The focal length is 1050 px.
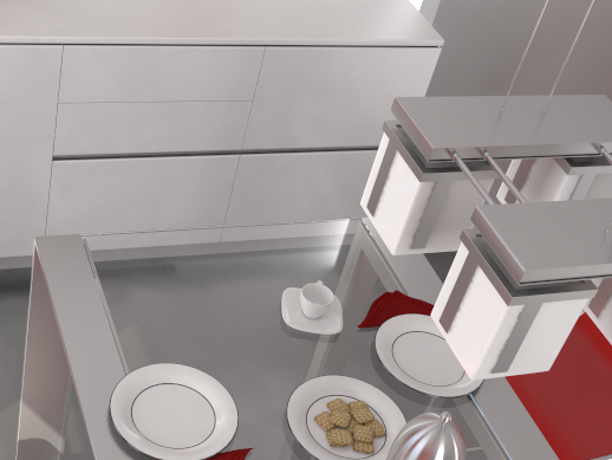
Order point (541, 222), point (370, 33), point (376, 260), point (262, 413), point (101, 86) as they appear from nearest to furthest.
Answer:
1. point (541, 222)
2. point (262, 413)
3. point (376, 260)
4. point (101, 86)
5. point (370, 33)

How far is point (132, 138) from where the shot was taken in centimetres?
314

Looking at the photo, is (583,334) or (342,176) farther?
(342,176)

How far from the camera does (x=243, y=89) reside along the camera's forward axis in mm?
3169

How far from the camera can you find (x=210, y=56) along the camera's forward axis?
305 centimetres

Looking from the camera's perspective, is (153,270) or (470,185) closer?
(470,185)

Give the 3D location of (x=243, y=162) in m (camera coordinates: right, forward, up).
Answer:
(-0.20, 3.36, 0.22)

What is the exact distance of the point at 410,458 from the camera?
4.86 feet

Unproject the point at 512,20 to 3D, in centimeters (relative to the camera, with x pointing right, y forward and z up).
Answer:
(77, 402, 78)

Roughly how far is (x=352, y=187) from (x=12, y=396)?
4.44ft

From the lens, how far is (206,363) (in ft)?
6.02

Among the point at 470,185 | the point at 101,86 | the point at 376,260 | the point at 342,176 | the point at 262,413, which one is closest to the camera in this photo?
the point at 470,185

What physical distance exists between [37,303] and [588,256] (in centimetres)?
132

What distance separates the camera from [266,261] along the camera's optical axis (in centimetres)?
210

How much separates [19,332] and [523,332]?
92.4 inches

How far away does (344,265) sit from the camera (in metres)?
2.14

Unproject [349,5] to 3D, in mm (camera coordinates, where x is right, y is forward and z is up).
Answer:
(135, 3382, 714)

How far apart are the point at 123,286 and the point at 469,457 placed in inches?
27.4

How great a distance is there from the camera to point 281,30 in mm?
3147

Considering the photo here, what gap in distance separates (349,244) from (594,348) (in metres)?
0.73

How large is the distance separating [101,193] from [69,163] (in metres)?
0.16

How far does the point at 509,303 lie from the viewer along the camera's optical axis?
3.40 feet

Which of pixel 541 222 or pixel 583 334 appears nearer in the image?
pixel 541 222
